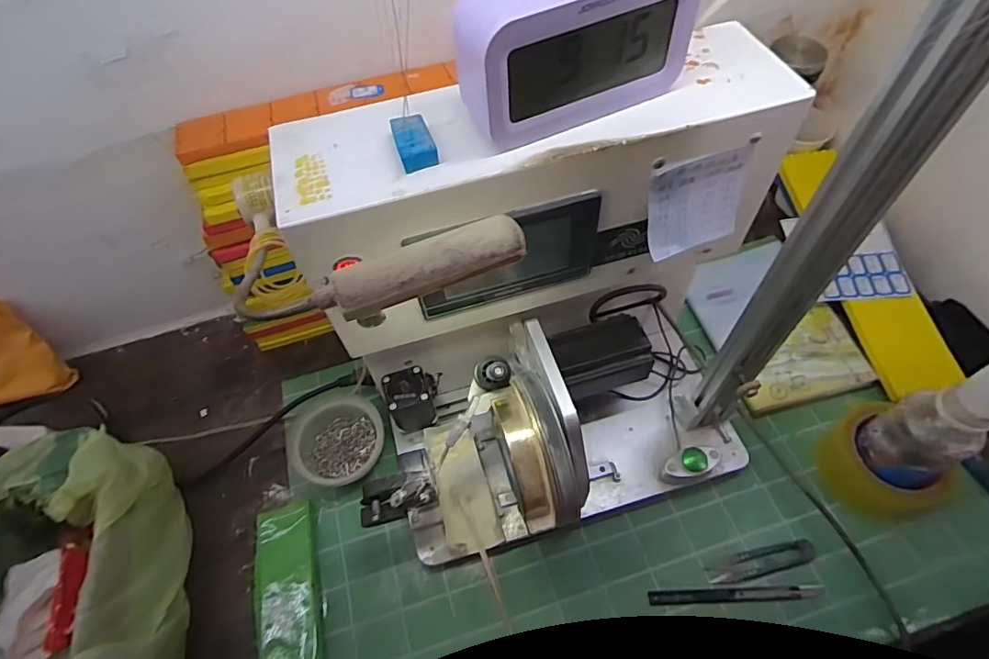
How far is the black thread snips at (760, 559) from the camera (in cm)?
49.6
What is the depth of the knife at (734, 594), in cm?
48.3
